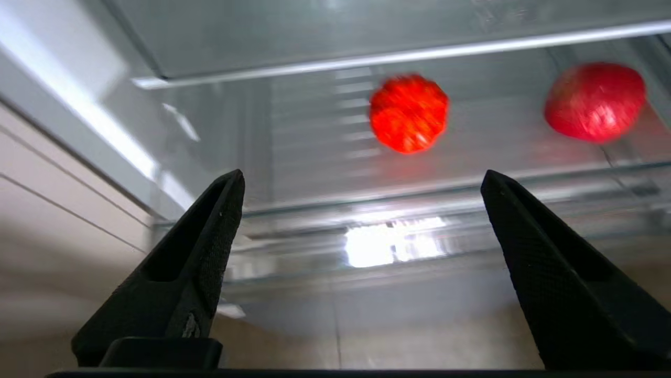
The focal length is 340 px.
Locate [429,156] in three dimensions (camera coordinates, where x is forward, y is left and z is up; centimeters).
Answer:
(38.9, -10.4, 3.4)

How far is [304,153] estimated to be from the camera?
387mm

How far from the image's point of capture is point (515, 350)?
3.400 feet

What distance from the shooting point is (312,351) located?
1.070 m

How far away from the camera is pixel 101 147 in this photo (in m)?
0.251

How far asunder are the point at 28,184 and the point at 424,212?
1.304 feet

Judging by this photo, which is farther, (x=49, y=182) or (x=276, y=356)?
(x=276, y=356)

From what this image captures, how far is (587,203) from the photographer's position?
41.2cm

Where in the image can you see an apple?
(595,102)

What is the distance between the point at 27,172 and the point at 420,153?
0.380 metres

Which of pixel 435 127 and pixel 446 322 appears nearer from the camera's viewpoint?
pixel 435 127

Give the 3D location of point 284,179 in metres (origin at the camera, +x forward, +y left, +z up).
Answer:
(0.385, 0.060, 0.009)

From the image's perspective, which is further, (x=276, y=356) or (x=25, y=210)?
(x=276, y=356)

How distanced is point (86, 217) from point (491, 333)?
1109 millimetres

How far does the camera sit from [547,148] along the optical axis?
1.288 feet

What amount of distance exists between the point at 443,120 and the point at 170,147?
0.885ft

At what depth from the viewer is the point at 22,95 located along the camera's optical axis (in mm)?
196

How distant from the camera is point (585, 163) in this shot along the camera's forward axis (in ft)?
1.300

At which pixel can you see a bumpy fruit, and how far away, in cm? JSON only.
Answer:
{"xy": [408, 112], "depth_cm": 35.6}
